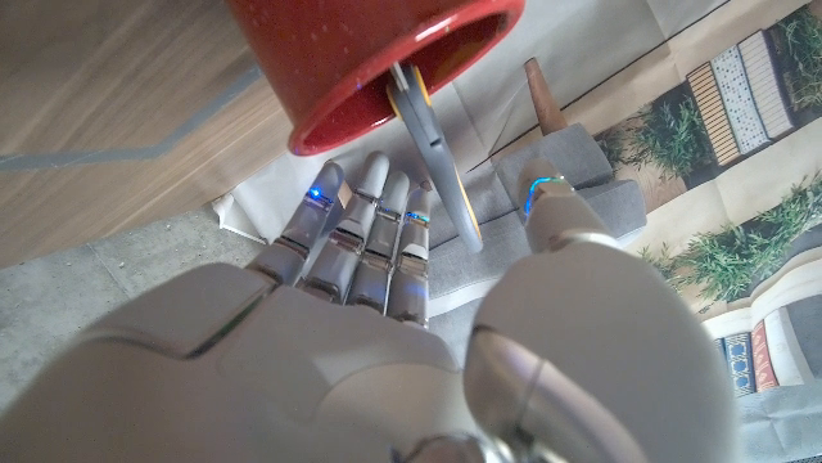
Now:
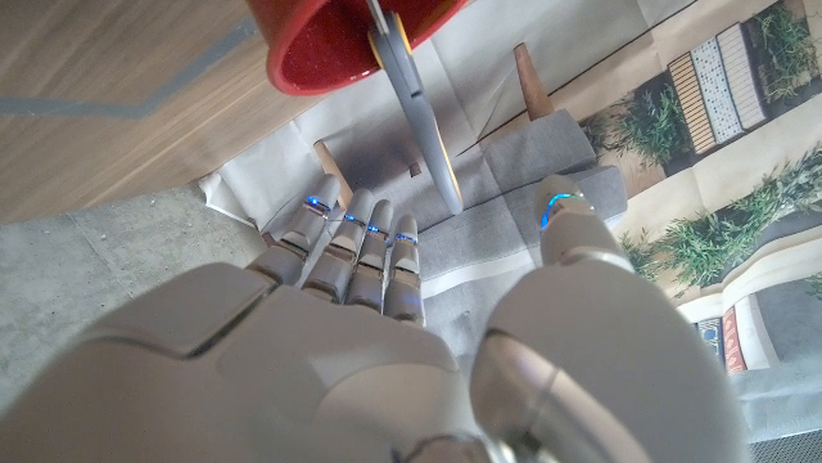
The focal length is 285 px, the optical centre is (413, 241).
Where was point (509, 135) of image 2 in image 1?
[521, 150]
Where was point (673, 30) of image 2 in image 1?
[691, 40]
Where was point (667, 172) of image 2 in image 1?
[688, 185]
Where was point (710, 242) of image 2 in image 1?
[737, 255]
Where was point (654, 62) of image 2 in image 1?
[672, 73]
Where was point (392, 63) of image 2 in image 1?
[411, 117]
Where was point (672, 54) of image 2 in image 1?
[690, 65]
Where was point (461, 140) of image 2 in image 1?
[472, 156]
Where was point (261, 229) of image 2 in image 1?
[271, 243]
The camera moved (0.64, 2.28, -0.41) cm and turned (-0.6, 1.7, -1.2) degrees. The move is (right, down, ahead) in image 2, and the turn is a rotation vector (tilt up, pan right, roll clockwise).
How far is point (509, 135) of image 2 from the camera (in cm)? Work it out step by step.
Same point in image 1: (521, 150)
Lens distortion: small, but non-square pixels can throw off triangulation
Depth by eye ≈ 45.0 cm
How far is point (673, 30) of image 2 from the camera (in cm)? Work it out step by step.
Same point in image 1: (691, 40)
Lens distortion: small, but non-square pixels can throw off triangulation
Depth by eye ≈ 36.6 cm
